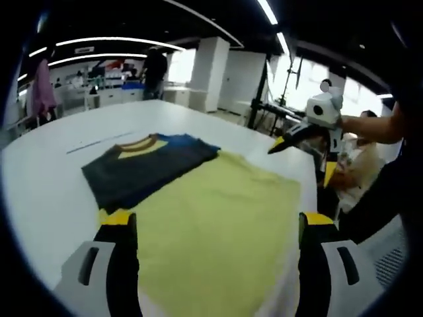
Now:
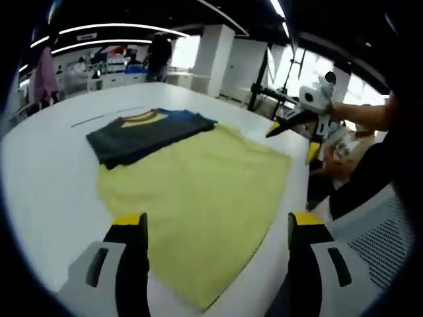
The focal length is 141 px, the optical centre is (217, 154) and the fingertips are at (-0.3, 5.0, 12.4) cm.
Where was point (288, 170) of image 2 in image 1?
[298, 197]
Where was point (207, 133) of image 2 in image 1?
[211, 163]
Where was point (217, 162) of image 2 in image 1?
[225, 200]
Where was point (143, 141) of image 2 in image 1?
[143, 178]
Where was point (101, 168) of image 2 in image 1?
[100, 213]
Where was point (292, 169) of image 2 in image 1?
[302, 195]
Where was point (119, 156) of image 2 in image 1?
[119, 198]
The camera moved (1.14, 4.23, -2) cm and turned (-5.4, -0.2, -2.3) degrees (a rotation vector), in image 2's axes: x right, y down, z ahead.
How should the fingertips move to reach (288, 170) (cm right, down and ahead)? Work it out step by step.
Match in image 1: (298, 197)
Lens distortion: too large to triangulate
Depth by eye ~ 29.9 cm
Right of the camera ~ 16.7 cm
Down from the camera ~ 3.6 cm
From the fingertips = (right, down, depth) - fingertips = (16.7, 3.6, 29.9) - (-0.3, 5.0, 12.4) = (17.0, -1.4, 17.5) cm
Is that point where the fingertips would close? no
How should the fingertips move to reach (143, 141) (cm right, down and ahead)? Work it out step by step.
Match in image 1: (143, 178)
Lens distortion: too large to triangulate
Depth by eye ~ 25.2 cm
Right of the camera ~ -14.7 cm
Down from the camera ~ -2.6 cm
From the fingertips = (right, down, depth) - fingertips = (-14.7, -2.6, 25.2) - (-0.3, 5.0, 12.4) = (-14.4, -7.6, 12.8) cm
Is that point where the fingertips would close? no
